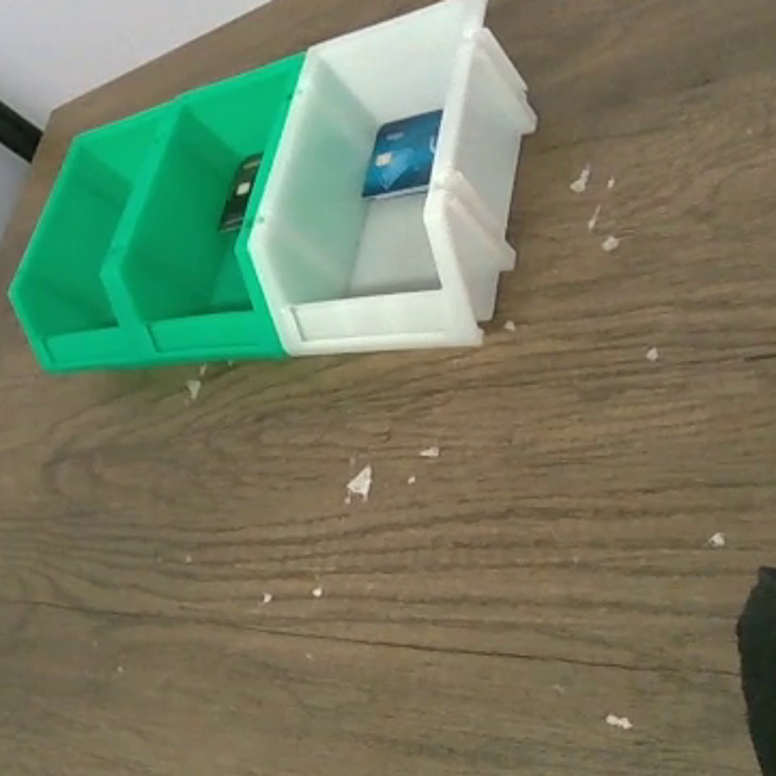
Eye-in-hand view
the blue credit card at (407, 145) offset from gripper (L/R) (cm; use signs: + is right)	+4
jaw tips to the blue credit card at (407, 145) forward along the tool axis (cm)	44
the white bin at (392, 274) distance (gripper tips) (cm)	40
